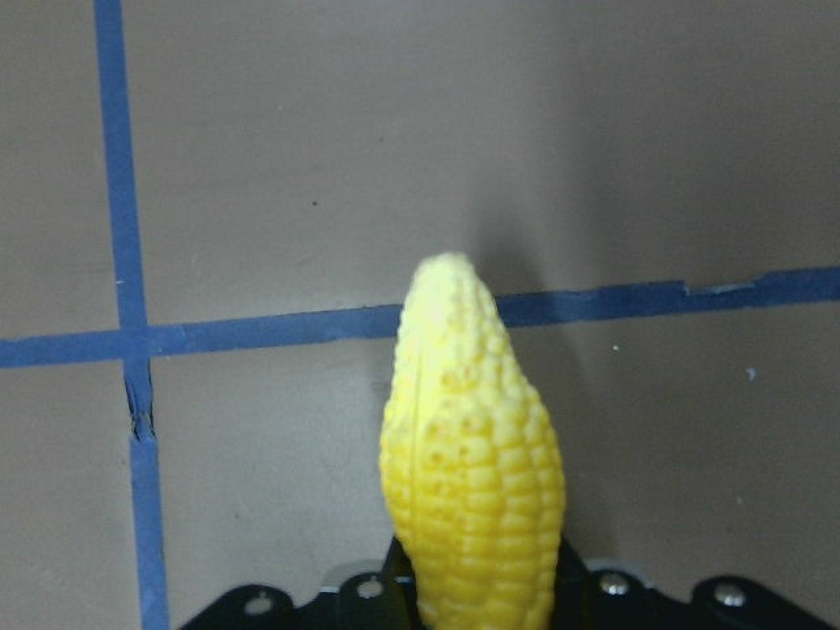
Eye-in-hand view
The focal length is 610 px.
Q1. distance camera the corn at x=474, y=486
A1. 12.6 cm

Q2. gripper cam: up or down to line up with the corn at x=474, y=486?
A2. up

